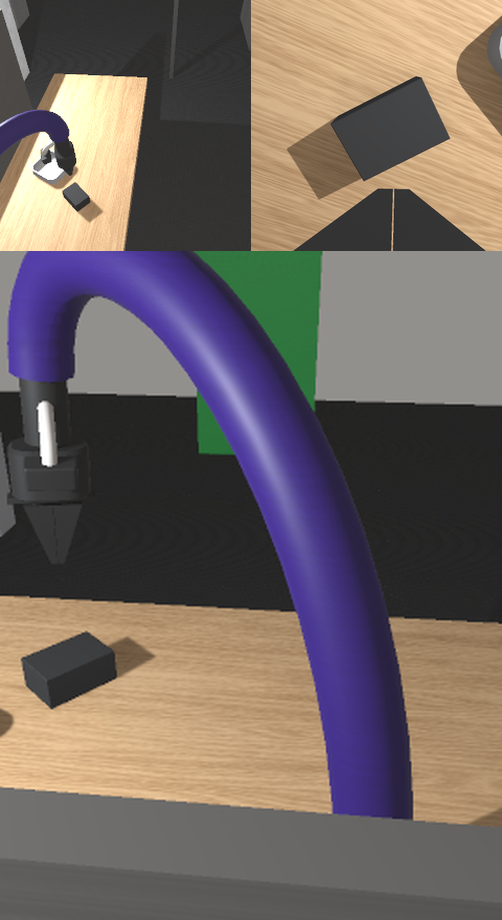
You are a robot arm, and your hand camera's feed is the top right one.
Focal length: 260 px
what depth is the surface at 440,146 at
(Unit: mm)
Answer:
267mm
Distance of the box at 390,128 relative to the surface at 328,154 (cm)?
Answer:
8.2cm
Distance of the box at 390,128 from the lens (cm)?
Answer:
22.4cm
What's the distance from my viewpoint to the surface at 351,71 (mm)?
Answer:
253mm
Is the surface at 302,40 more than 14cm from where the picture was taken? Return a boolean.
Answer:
true
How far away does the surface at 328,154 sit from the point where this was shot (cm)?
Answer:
27.2cm
